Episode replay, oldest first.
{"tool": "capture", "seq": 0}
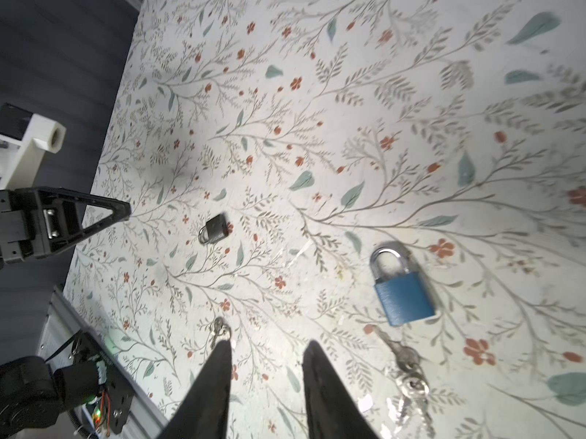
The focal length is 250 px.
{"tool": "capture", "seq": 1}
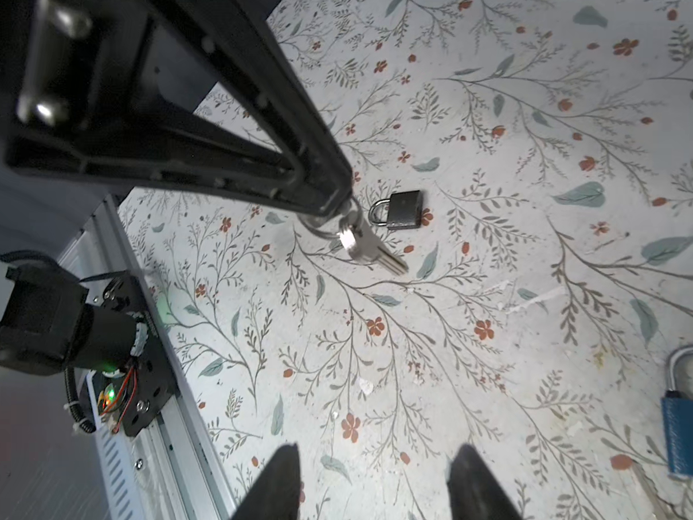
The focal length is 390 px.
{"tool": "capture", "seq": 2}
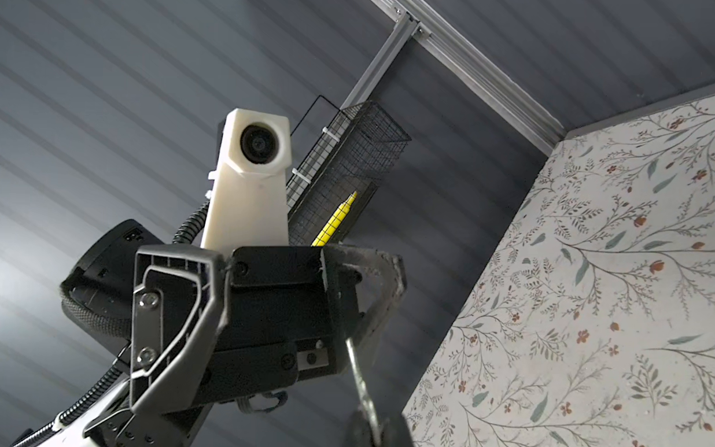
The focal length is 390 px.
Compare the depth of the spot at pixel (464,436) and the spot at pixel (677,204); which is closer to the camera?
spot at pixel (677,204)
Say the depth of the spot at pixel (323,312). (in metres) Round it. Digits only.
0.22
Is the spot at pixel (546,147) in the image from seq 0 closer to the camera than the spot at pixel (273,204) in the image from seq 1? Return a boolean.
False
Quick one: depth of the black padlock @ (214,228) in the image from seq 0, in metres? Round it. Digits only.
0.33
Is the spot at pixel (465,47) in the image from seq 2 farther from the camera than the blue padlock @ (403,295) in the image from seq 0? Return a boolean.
True
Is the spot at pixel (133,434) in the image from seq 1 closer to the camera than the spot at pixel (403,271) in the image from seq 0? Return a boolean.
False
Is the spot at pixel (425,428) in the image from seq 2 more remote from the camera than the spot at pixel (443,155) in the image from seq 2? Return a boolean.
False
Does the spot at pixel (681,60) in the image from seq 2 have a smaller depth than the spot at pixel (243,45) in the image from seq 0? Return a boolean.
False
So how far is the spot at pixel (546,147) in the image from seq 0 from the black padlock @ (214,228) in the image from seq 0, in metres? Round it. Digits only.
0.33
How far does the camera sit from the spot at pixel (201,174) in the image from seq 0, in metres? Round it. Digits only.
0.38
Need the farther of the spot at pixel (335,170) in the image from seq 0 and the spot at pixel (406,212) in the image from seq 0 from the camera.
spot at pixel (335,170) in the image from seq 0
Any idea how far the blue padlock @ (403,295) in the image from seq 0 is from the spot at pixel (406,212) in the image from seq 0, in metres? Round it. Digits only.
0.07
